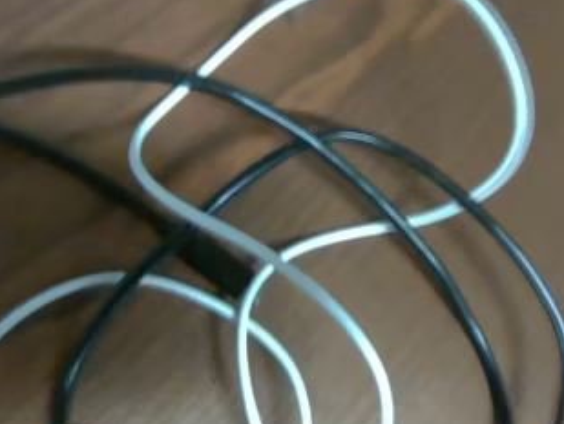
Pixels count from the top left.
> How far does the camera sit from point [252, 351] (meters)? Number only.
0.192
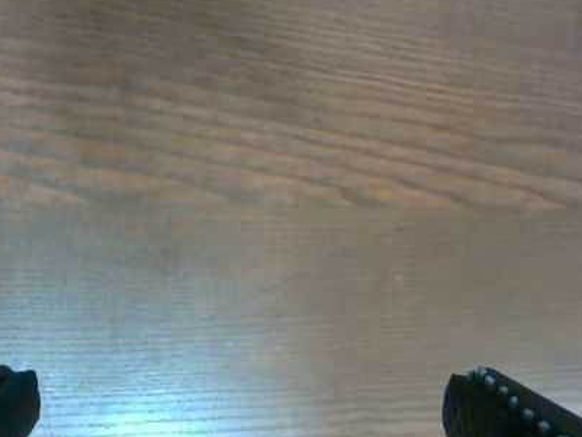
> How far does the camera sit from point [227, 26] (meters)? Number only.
0.301
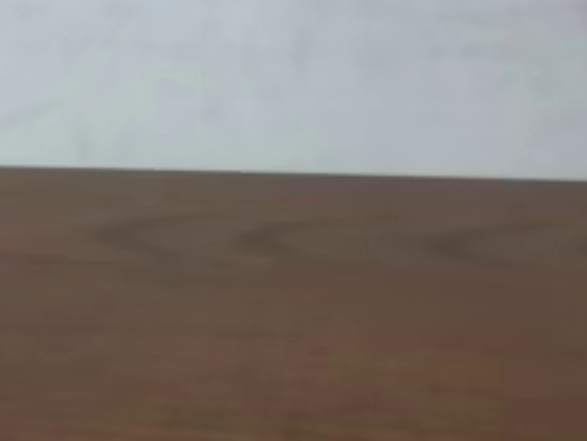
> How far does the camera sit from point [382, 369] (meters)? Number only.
0.426
